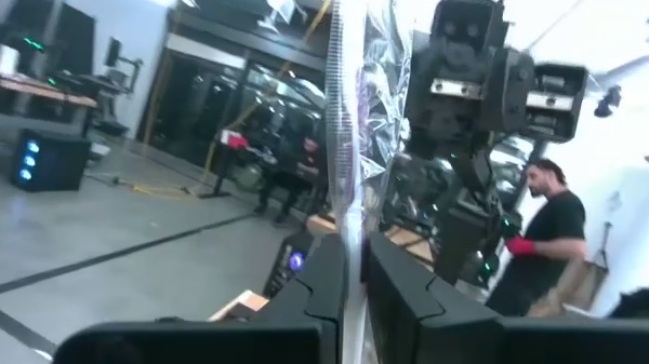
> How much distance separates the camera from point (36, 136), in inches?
112.0
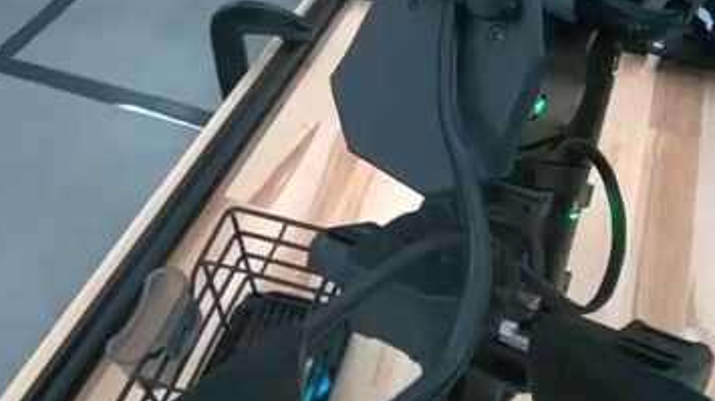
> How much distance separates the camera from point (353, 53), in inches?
8.0
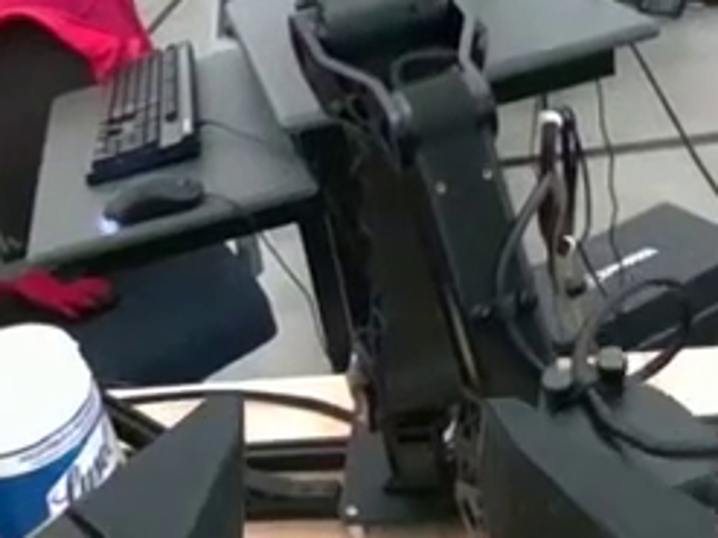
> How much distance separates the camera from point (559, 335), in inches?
17.9
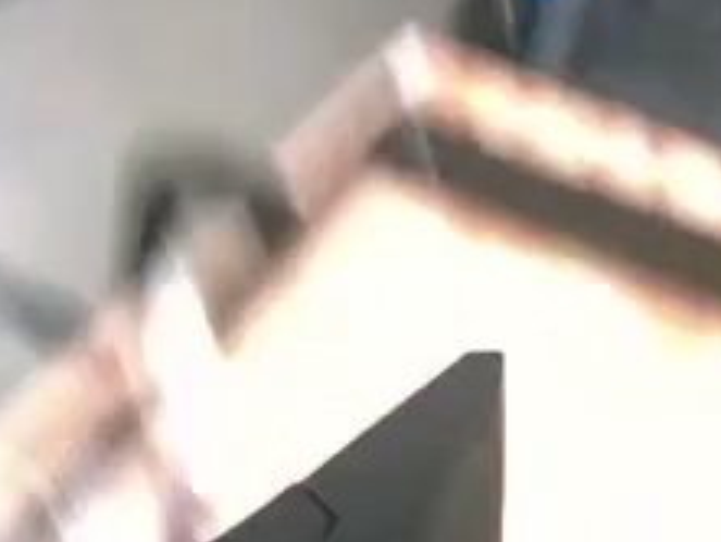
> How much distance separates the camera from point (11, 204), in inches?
79.2
